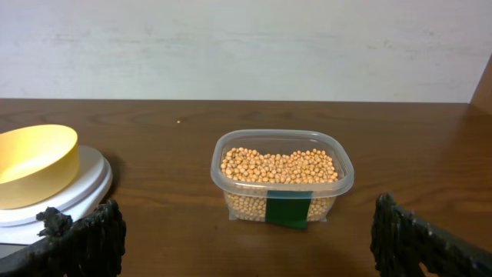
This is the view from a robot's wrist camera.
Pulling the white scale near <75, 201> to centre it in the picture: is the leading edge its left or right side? Right
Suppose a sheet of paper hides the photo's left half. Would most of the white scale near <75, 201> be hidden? Yes
